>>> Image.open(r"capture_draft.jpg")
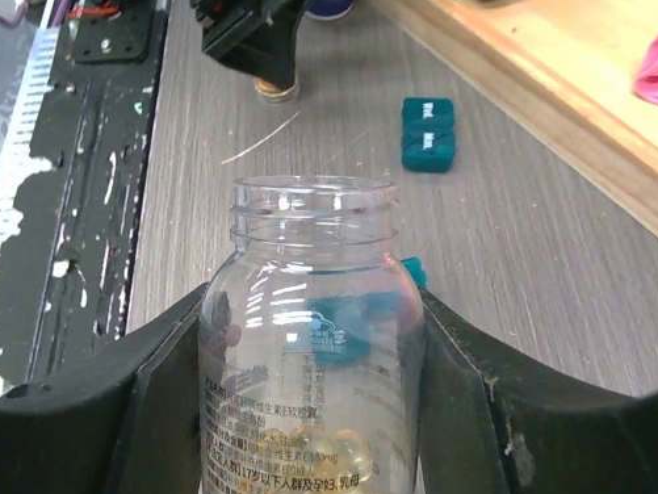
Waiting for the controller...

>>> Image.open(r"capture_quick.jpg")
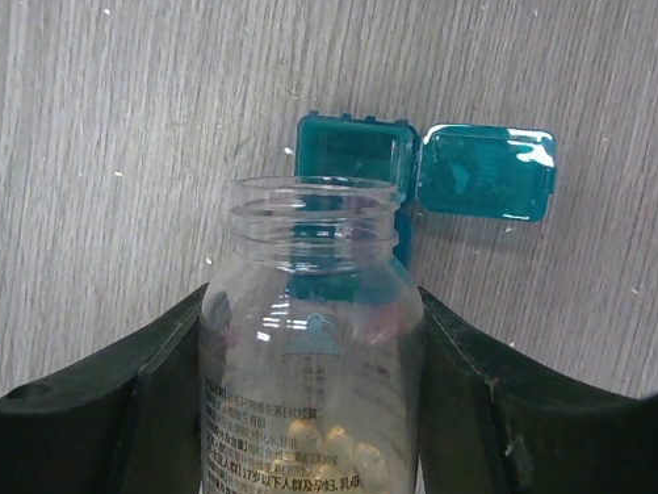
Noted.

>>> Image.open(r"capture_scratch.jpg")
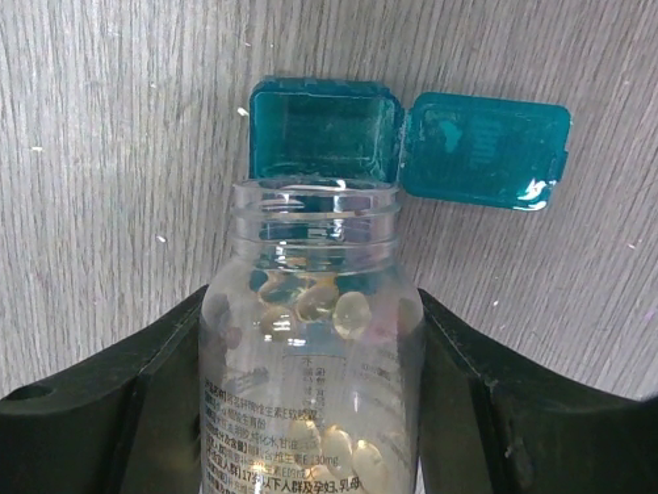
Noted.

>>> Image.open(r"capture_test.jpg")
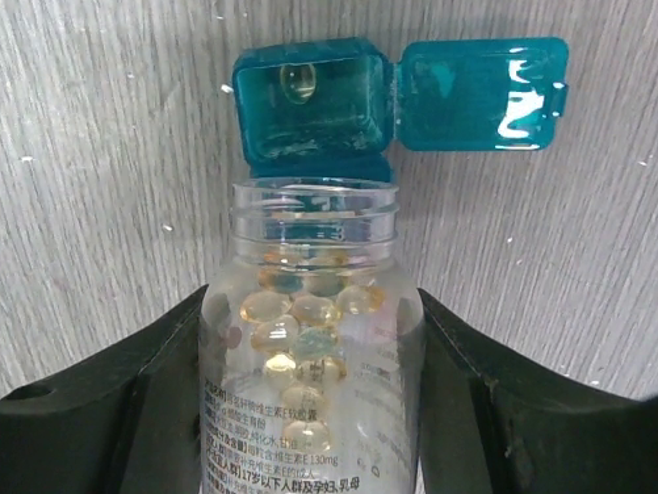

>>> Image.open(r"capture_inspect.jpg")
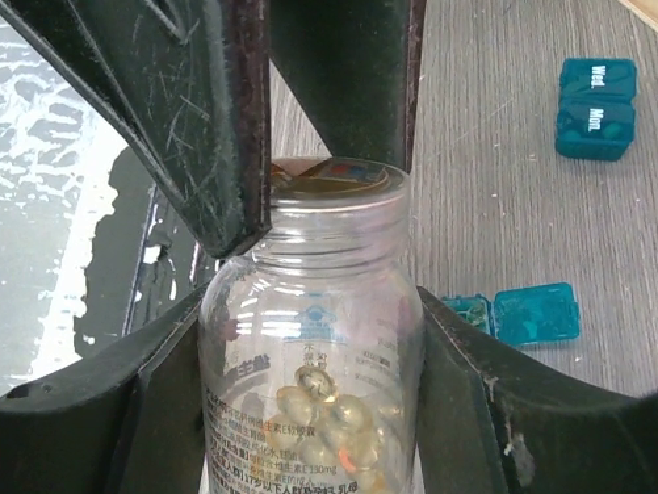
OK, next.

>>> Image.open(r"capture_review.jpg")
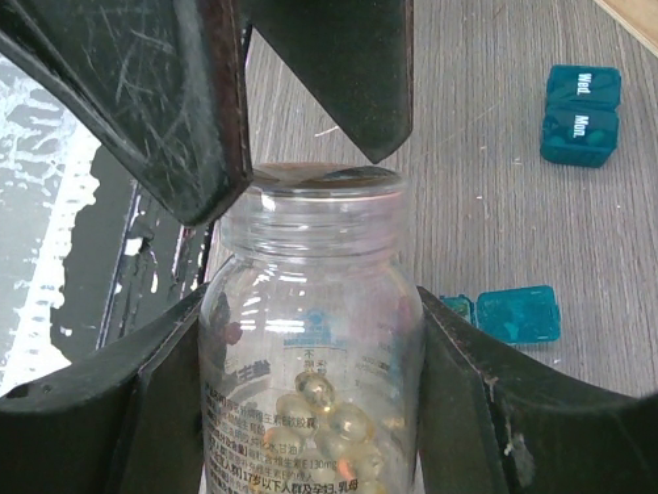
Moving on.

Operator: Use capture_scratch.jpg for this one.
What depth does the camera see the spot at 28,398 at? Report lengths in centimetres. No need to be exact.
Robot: 7
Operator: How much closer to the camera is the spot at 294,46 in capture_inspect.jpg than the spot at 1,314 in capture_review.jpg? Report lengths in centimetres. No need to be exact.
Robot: 24
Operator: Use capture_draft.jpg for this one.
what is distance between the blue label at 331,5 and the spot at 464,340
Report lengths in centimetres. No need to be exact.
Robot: 44
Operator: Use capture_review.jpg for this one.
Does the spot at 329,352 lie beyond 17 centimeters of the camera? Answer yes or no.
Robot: No.
